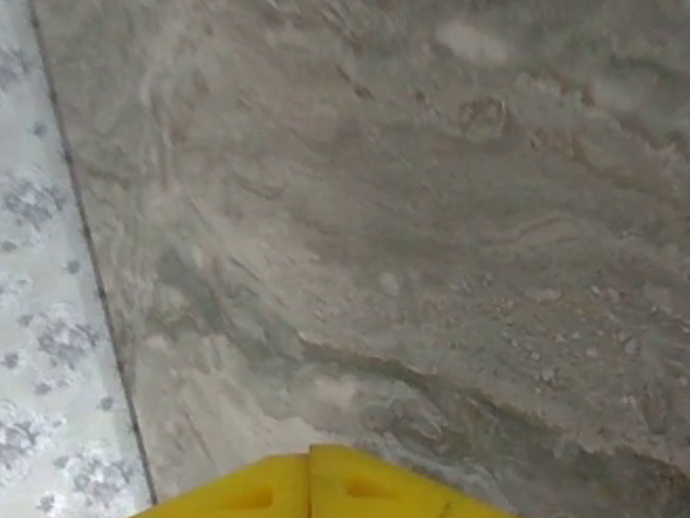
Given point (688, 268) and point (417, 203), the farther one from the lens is point (417, 203).
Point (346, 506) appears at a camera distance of 7.9 centimetres.
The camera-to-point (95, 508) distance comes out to 67.0 centimetres.
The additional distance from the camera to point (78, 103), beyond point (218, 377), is 7.8 centimetres.
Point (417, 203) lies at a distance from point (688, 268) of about 11.2 centimetres.
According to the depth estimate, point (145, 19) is 47.0 centimetres from the camera.
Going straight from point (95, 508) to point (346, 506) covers 65.0 centimetres.
